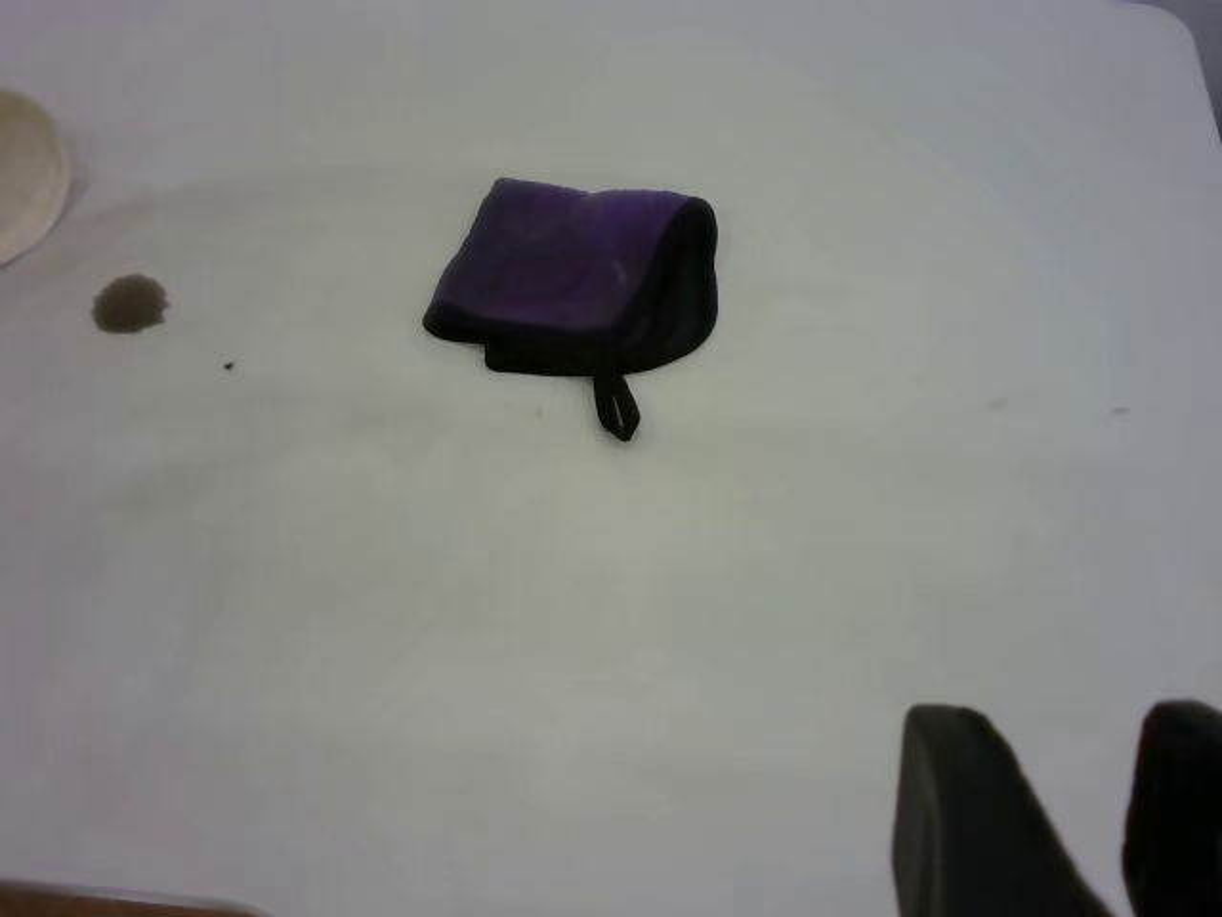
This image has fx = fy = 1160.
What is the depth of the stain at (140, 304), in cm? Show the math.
True size ~ 3.6 cm
Endpoints: (94, 304), (168, 304)
Size in the image = 168 - 94 = 74 px
Distance from the camera = focal length * true size / size in the image = 1160 * 3.6 / 74 = 56.4 cm
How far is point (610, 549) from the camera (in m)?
0.517
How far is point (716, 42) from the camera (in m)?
0.677
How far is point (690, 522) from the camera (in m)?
0.523
